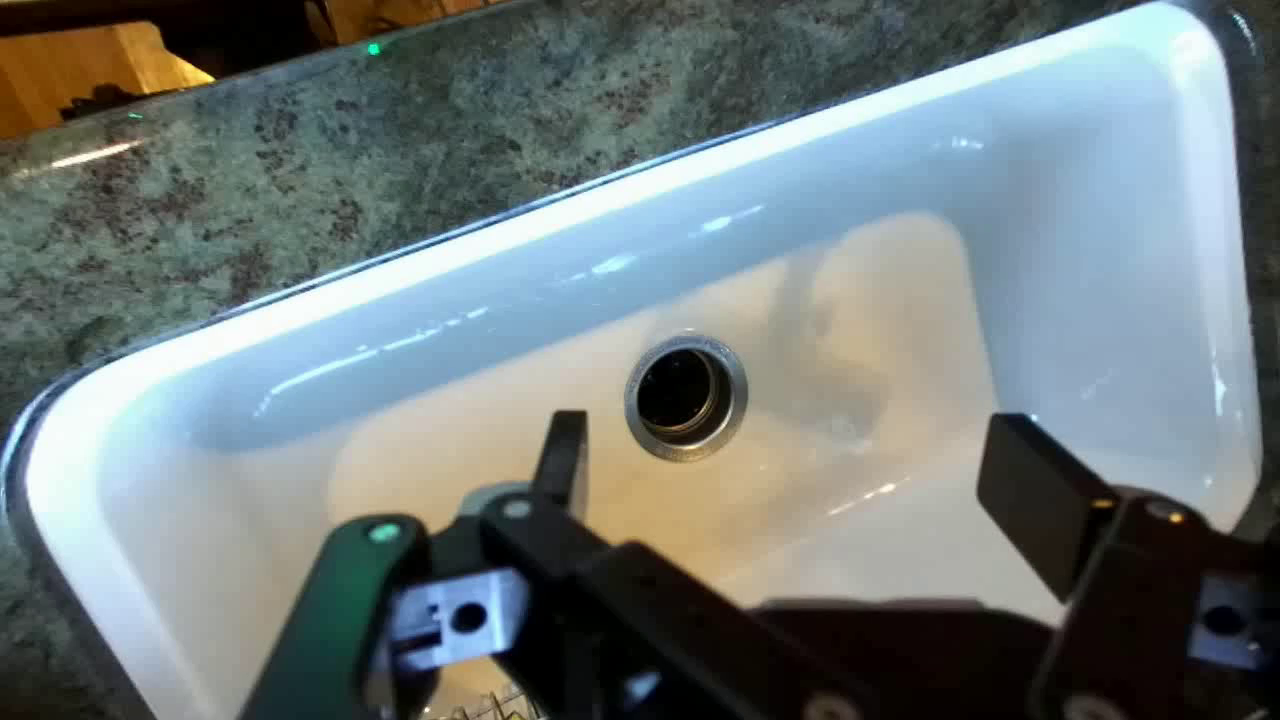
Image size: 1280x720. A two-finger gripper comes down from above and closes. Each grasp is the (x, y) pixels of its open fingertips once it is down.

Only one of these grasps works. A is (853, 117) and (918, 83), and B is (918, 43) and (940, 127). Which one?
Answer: B

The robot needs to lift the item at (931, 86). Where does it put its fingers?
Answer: [[921, 62], [930, 113]]

